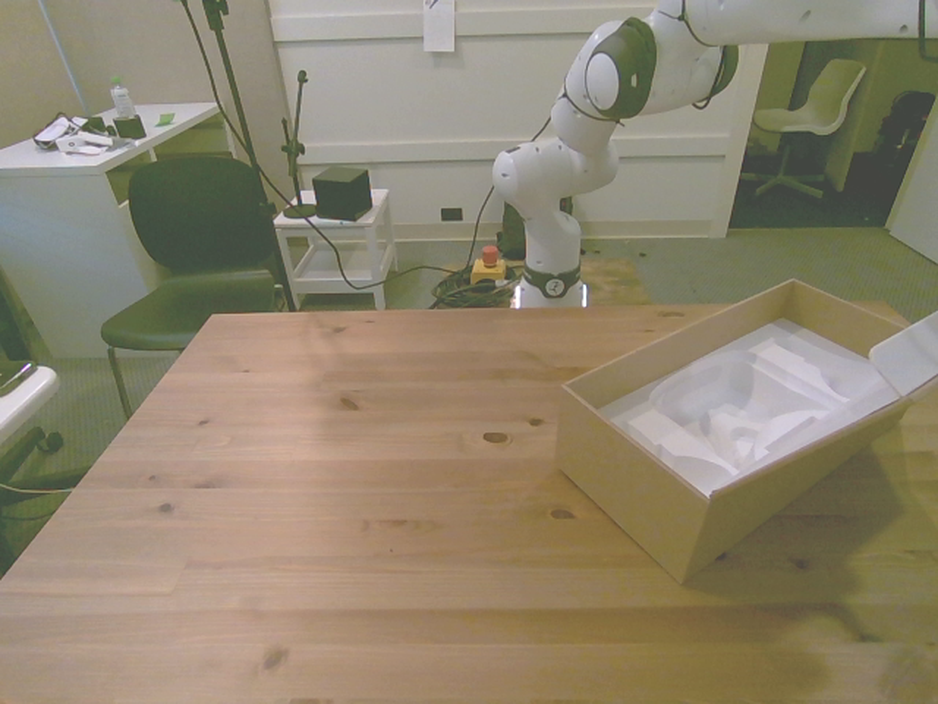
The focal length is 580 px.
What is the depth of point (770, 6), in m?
0.590
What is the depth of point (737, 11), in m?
0.612
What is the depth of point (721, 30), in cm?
64.9
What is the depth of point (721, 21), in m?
0.638
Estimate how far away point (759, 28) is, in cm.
61.4
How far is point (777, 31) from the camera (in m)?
0.609
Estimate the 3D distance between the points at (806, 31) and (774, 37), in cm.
3.1
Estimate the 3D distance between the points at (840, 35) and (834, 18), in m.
0.025
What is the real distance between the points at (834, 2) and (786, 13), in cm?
4.5
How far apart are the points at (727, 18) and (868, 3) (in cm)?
13.0
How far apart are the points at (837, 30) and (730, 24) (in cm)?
10.5
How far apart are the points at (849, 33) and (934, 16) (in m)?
0.071
